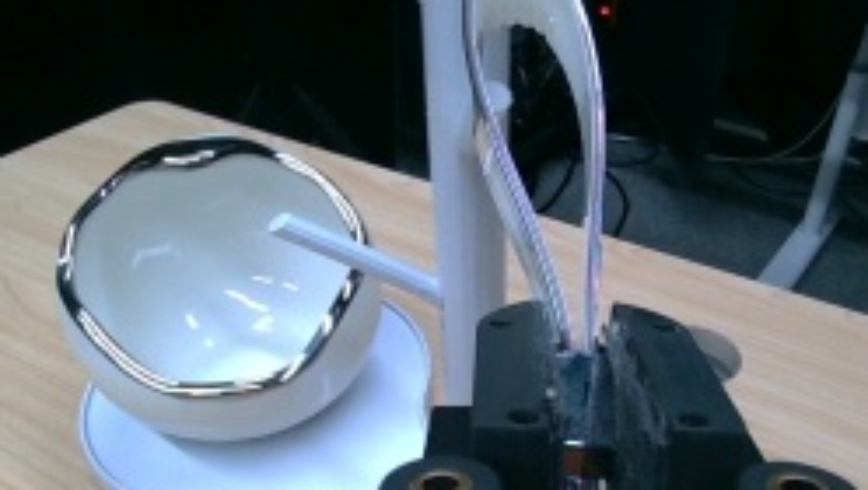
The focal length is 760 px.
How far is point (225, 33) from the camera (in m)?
1.444
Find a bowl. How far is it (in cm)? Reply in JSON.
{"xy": [218, 320], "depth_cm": 37.4}
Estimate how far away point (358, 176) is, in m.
0.564
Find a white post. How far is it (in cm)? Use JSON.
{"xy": [460, 190], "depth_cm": 19.2}
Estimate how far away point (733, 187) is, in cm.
187.3
